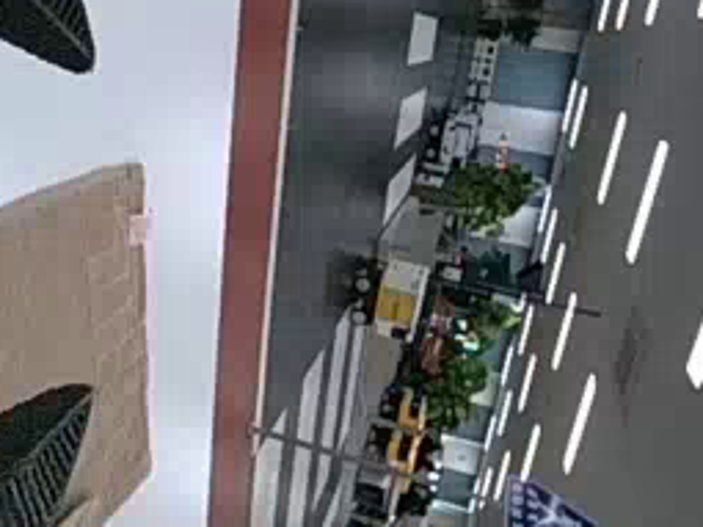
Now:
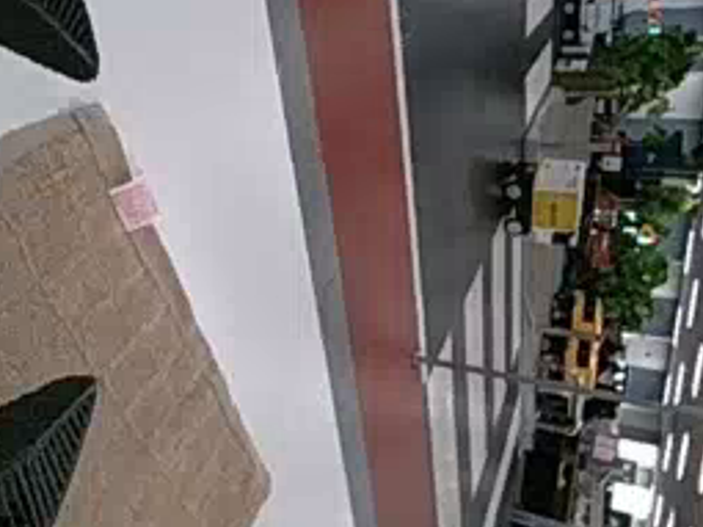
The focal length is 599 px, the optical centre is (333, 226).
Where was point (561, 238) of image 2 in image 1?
[398, 333]
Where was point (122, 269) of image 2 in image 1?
[125, 265]
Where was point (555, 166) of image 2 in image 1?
[401, 268]
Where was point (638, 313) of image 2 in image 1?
[456, 414]
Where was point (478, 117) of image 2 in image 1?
[342, 210]
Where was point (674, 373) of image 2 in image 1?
[482, 478]
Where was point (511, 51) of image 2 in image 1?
[380, 157]
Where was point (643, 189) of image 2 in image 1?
[477, 302]
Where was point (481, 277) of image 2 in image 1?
[322, 359]
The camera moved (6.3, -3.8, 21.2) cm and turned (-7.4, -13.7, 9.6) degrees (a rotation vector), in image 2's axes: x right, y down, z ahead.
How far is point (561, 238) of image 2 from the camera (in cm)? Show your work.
Match in image 1: (398, 333)
Lens distortion: small
Without the rotation = (398, 333) rotated by (7.4, 13.7, -9.6) degrees = (559, 233)
Disparity in y = 233 − 238 = -5 px, too small to triangulate
Depth ≈ 546.8 cm
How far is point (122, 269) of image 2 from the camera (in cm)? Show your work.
Match in image 1: (125, 265)
Lens distortion: small
Without the rotation = (125, 265) rotated by (7.4, 13.7, -9.6) degrees = (278, 208)
Disparity in x = 278 − 122 = 156 px
Pixels from centre = 278 − 333 = -55 px
Depth = (focal length × move right − pixels from centre × move ahead) ÷ disparity = (599 × 6.3 − (-55) × 21.2) ÷ 156 = (3773.7 − (-1166)) ÷ 156 = 4939.7 ÷ 156 = 31.7 cm
